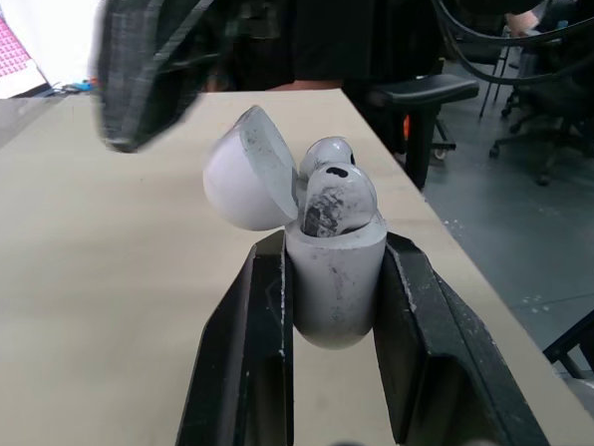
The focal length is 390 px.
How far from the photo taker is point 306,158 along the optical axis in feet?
0.303

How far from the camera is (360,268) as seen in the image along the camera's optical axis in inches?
2.87

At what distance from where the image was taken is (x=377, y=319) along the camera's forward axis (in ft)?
0.263

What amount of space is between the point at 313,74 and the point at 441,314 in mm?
809

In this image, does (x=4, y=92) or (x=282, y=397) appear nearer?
(x=282, y=397)

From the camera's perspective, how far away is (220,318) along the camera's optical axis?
6.6cm

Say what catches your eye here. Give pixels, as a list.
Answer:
- grey floor [536,249]

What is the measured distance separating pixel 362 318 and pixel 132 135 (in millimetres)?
60

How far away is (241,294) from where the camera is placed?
0.230 ft

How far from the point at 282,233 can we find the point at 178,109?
0.121 ft

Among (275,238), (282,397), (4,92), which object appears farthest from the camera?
(4,92)

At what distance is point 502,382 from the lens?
0.059 m

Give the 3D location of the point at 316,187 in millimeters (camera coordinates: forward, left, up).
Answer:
(71, -4, 7)

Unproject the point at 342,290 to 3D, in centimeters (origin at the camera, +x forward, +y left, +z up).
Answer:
(7.4, -0.9, -1.3)

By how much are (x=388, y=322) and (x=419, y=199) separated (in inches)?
9.80

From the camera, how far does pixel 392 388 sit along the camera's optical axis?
0.071 metres

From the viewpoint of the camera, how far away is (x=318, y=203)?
71 mm

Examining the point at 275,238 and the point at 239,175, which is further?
the point at 275,238
